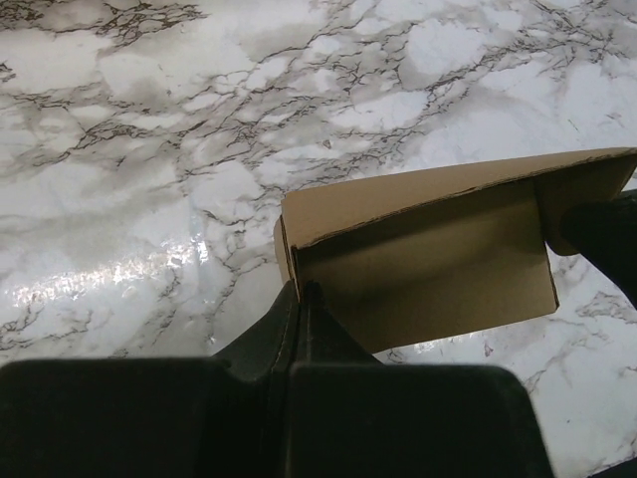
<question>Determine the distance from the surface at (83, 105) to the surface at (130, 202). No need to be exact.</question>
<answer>7 cm</answer>
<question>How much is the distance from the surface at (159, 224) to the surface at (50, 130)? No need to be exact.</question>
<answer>9 cm</answer>
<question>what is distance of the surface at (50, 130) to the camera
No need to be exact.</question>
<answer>23 cm</answer>
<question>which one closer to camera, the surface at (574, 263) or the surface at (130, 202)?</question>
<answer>the surface at (130, 202)</answer>
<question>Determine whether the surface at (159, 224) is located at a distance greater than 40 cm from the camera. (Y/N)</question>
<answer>N</answer>
